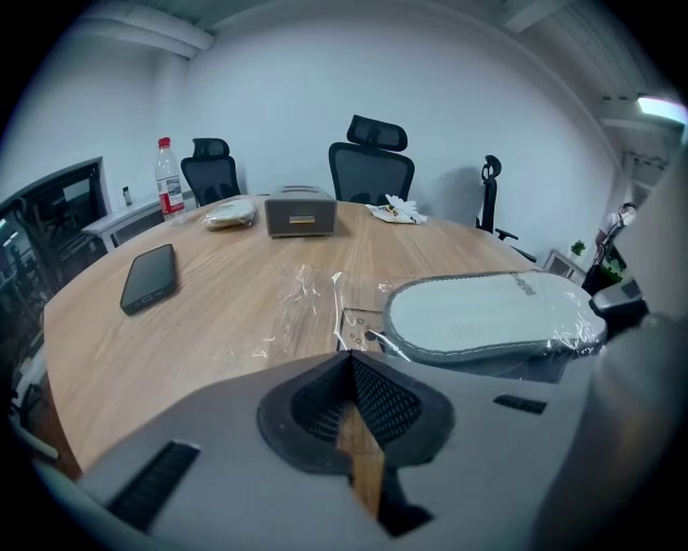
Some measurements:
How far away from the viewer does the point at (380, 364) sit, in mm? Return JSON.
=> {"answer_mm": 86}
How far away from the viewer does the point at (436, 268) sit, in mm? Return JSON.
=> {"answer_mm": 237}
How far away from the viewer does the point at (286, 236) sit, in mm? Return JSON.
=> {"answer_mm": 271}
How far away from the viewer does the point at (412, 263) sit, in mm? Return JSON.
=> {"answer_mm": 241}
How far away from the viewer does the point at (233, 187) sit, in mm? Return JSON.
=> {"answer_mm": 1108}
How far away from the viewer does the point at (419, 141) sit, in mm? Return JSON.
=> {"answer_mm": 1005}
